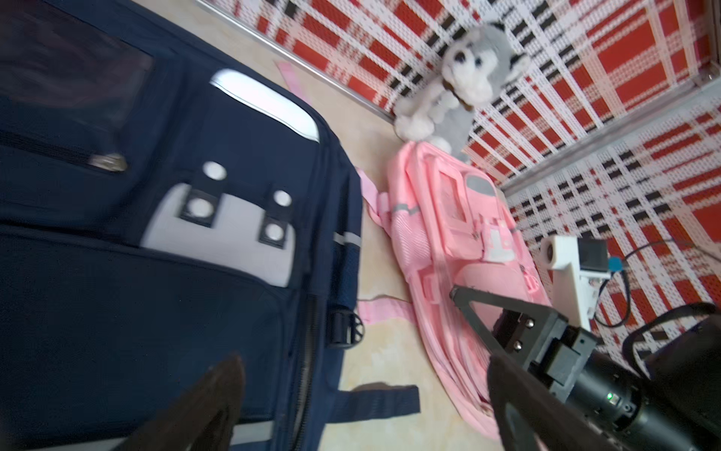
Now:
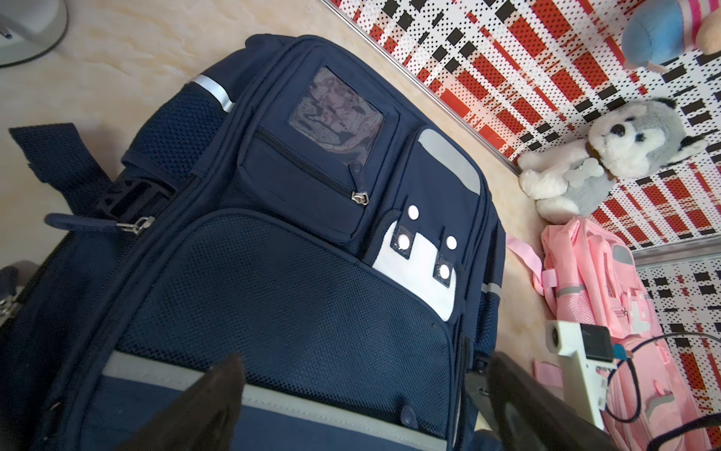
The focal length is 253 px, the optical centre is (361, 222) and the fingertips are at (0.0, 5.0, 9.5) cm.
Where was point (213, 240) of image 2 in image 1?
out of view
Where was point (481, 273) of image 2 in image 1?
[332, 225]
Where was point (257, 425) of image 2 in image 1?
out of view
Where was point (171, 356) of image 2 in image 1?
out of view
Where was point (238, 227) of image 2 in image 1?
out of view
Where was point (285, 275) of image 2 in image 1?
out of view
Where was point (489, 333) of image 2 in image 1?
[349, 284]
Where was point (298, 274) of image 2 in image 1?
out of view
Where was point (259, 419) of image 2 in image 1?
out of view
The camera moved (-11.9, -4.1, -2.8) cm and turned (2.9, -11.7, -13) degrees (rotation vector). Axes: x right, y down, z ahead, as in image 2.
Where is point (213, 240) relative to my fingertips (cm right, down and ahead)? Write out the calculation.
In image 1: out of view, so can't triangulate
Depth ≈ 16.9 cm
Right of the camera = (x − centre x) × depth ÷ focal length = (213 − 361) × 16.9 ÷ 253 = -9.9 cm
Down from the camera = (y − centre y) × depth ÷ focal length = (240 − 222) × 16.9 ÷ 253 = 1.2 cm
From the fingertips = (right, down, depth) − fingertips = (-9.9, 1.2, 16.9) − (0.0, 5.0, 9.5) = (-9.9, -3.8, 7.4) cm
Between the fingers? no
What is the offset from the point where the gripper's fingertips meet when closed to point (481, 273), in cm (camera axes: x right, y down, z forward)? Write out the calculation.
In image 1: (332, 225)
Lens distortion: small
Without the rotation = (332, 225) rotated by (-2.9, 11.7, 13) degrees = (382, 237)
Shift in x = 382 − 481 = -99 px
Pixels from centre = 382 − 361 = 21 px
Depth = (focal length × move right − pixels from centre × move ahead) ÷ shift = (253 × (-11.9) − 21 × (-2.8)) ÷ (-99) = (-3010.7 − (-58.8)) ÷ (-99) = -2951.9 ÷ (-99) = 29.8 cm
Right of the camera ≈ 14.1 cm
Down from the camera ≈ 5.5 cm
From the fingertips = (right, down, depth) − fingertips = (14.1, 5.5, 29.8) − (0.0, 5.0, 9.5) = (14.1, 0.5, 20.3) cm
Between the fingers? no
